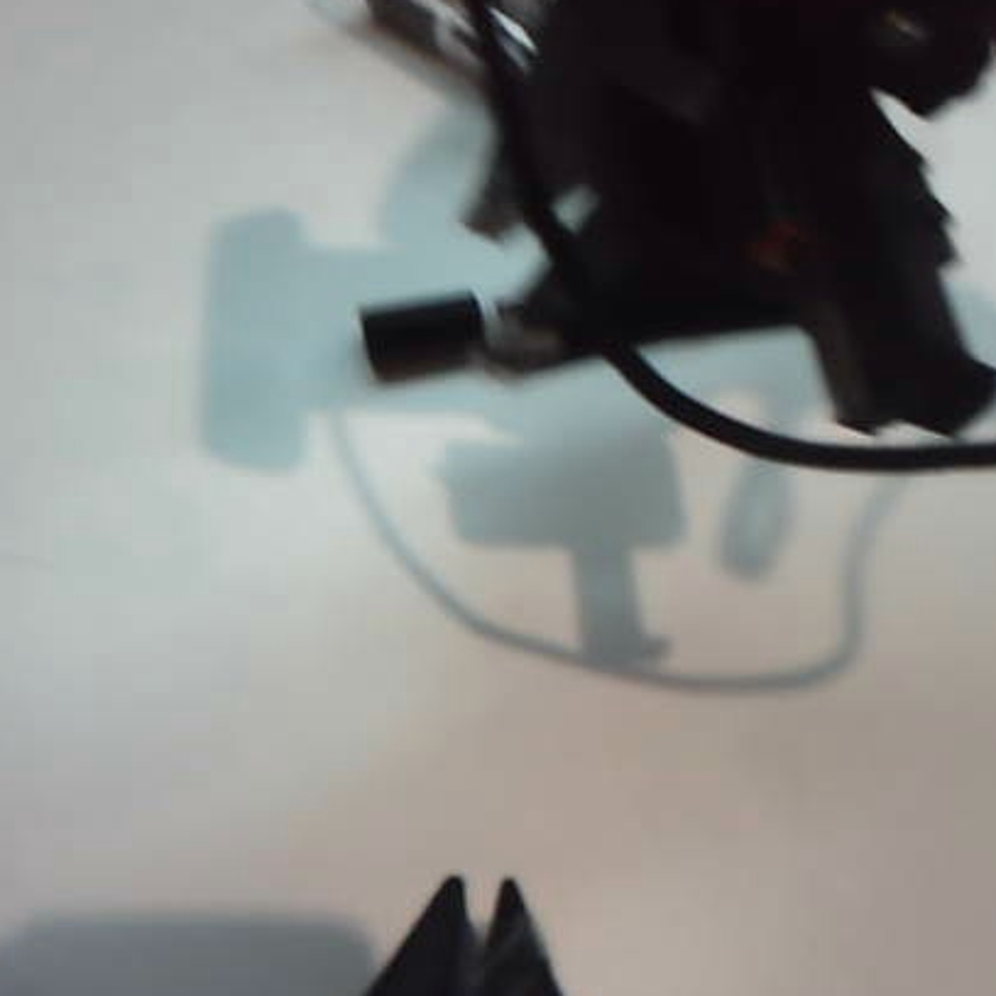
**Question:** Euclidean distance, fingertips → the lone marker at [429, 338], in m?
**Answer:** 0.215 metres.

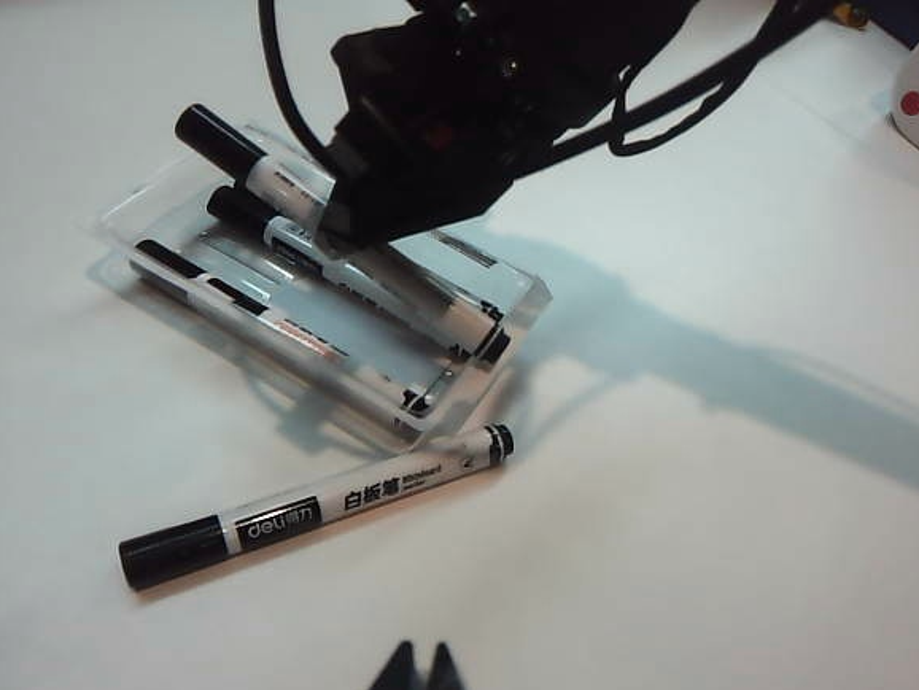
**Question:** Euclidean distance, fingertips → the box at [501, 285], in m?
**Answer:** 0.247 metres.

